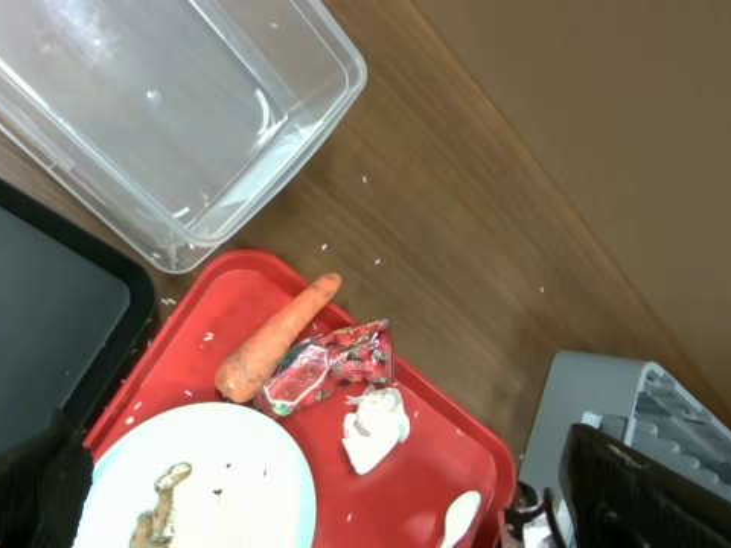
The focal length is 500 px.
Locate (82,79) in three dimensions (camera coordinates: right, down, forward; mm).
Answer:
(-199, -137, 331)

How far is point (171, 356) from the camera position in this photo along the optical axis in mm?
351

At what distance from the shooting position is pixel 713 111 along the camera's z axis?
0.48 m

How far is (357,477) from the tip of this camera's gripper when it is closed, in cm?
37.5

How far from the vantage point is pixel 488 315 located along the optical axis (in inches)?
21.95

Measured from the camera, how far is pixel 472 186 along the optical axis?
55.8 cm

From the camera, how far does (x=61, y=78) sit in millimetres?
323

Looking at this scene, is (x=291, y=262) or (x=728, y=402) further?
(x=728, y=402)

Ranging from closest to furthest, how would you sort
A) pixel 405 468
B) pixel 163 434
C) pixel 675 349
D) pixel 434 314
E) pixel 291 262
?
pixel 163 434, pixel 291 262, pixel 405 468, pixel 434 314, pixel 675 349

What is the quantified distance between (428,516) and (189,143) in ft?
1.34

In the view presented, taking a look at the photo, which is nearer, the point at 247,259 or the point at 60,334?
the point at 60,334

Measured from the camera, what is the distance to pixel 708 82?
18.23 inches

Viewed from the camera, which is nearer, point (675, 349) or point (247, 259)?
point (247, 259)

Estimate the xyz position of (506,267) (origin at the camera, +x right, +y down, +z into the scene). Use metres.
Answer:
(0.160, -0.008, 0.582)

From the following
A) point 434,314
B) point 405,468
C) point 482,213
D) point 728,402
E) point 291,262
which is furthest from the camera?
point 728,402

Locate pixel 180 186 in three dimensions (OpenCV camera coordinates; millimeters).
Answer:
(-142, -67, 368)

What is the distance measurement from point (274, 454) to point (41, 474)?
325 millimetres

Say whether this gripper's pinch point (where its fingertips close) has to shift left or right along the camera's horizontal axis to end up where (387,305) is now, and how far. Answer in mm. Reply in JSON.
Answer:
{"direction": "right", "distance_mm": 29}

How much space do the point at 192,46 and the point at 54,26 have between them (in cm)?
9.7

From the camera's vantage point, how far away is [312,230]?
1.432 ft

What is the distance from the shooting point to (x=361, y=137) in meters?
0.47

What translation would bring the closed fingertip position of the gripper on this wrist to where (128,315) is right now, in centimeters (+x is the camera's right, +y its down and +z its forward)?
(-15.8, -0.5, 23.9)

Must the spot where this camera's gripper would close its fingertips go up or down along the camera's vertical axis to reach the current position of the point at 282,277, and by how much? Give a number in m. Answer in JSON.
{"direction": "up", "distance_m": 0.031}

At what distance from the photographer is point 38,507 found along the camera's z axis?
3.03 inches

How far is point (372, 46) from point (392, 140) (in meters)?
0.10

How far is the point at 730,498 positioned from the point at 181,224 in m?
0.89

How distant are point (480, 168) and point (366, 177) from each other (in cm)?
16.1
